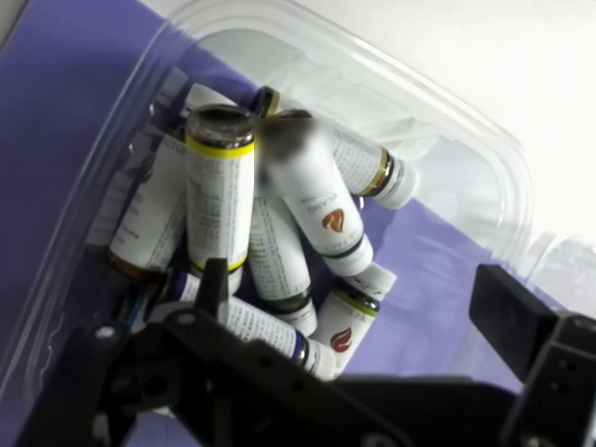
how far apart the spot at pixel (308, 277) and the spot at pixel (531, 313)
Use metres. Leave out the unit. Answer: 0.091
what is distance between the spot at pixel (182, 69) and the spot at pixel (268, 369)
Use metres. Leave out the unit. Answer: 0.134
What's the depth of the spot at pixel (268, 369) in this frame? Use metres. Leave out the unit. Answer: 0.089
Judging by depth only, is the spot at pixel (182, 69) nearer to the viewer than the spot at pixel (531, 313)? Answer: no
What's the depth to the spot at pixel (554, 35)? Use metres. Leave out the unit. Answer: 0.231
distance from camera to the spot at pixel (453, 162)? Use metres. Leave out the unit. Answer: 0.229
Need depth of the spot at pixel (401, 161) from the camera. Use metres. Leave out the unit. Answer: 0.203
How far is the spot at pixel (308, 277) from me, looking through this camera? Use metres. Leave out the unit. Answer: 0.199
